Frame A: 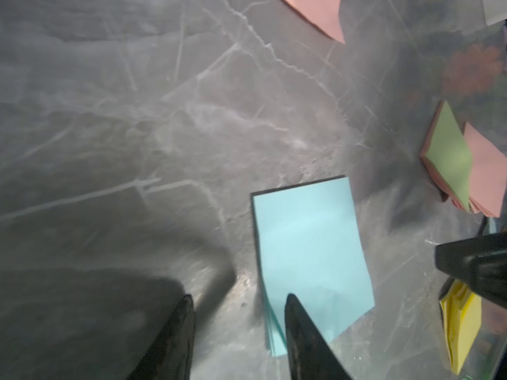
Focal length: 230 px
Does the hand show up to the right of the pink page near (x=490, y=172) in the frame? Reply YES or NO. NO
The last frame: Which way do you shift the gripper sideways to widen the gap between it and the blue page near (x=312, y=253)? left
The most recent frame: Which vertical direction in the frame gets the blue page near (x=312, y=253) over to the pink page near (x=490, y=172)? up
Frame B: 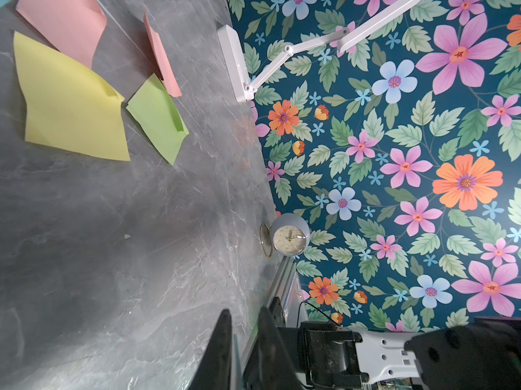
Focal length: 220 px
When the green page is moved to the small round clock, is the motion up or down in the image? down
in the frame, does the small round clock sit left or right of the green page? right
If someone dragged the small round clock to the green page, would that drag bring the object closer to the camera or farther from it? closer
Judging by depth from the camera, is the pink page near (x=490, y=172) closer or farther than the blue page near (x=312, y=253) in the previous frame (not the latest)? farther
